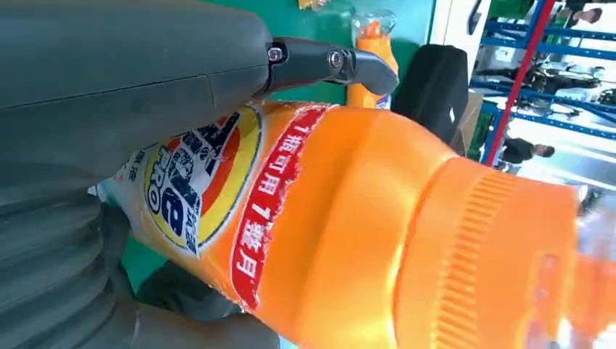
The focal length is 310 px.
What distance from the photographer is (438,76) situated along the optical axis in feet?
1.967

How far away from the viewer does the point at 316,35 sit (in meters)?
0.387

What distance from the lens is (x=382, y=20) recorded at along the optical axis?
1.338ft

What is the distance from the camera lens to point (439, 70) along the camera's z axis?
59.9 cm
